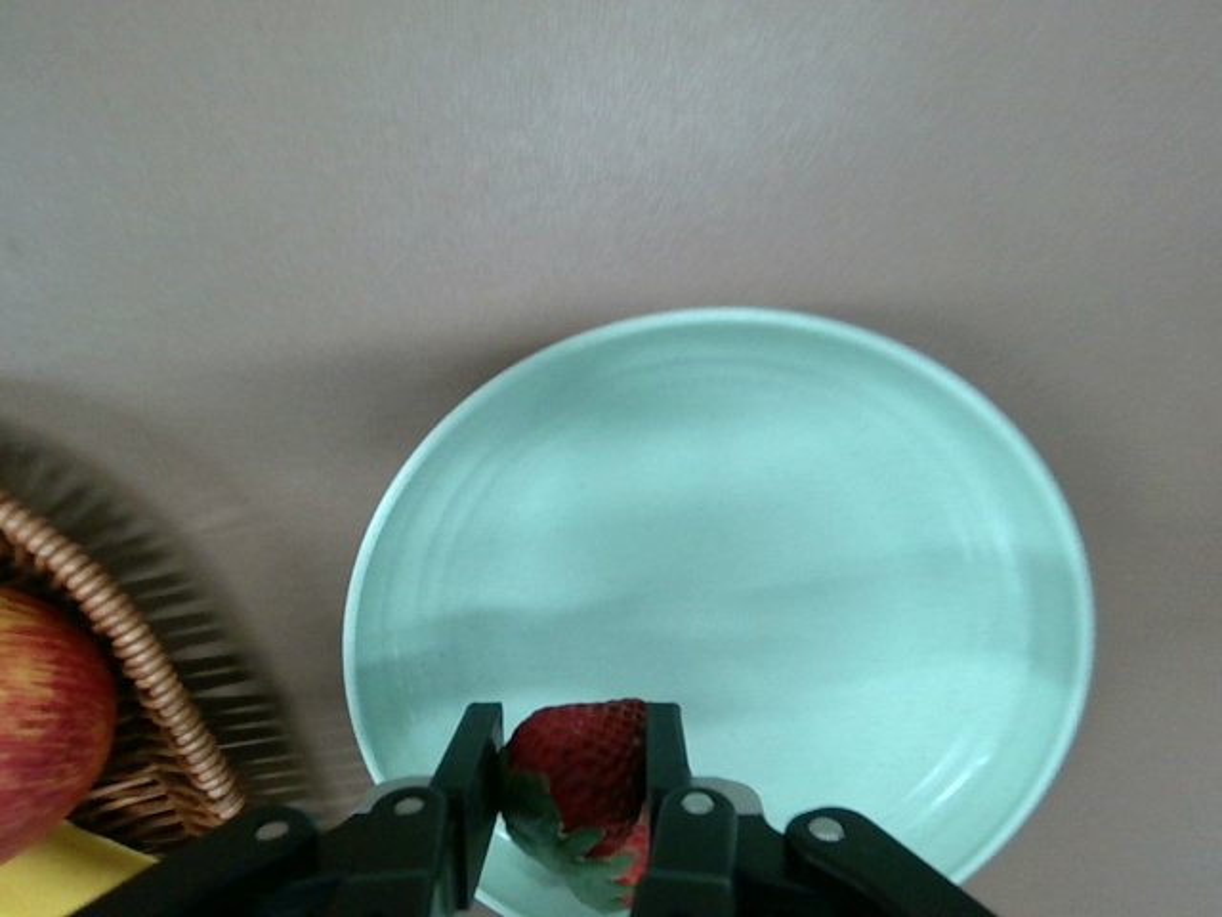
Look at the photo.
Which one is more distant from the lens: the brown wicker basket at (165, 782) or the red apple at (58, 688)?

Of the brown wicker basket at (165, 782) and the red apple at (58, 688), the one with the larger depth is the brown wicker basket.

